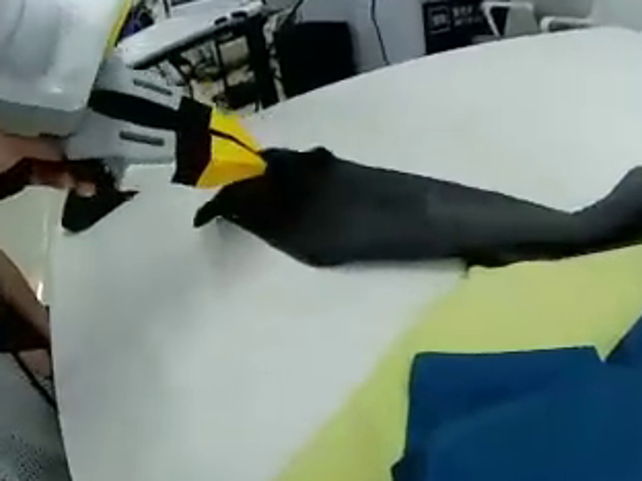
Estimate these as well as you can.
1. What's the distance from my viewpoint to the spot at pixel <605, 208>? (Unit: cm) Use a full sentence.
Measured from the camera, the spot at pixel <605, 208> is 22.5 cm away.
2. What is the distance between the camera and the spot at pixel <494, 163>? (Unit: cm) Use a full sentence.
From the viewpoint of this photo, the spot at pixel <494, 163> is 32.4 cm away.
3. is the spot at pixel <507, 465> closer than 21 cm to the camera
yes
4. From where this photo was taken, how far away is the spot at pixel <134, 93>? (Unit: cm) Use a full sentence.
Measured from the camera, the spot at pixel <134, 93> is 23.2 cm away.
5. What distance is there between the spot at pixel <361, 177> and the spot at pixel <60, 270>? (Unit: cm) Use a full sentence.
The segment joining the spot at pixel <361, 177> and the spot at pixel <60, 270> has a length of 28.5 cm.
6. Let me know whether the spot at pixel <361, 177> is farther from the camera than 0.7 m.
no
